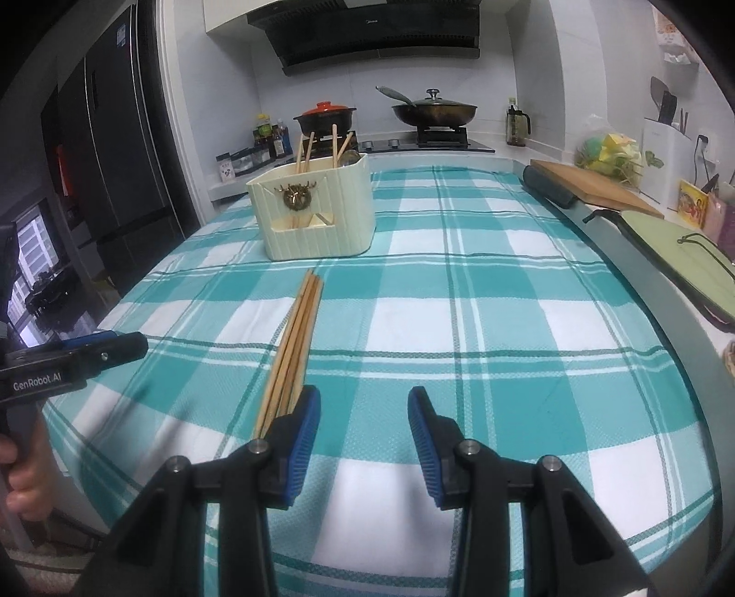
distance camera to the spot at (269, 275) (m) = 0.370
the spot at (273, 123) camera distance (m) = 1.130
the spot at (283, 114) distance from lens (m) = 1.100
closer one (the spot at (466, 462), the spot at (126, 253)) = spot at (466, 462)
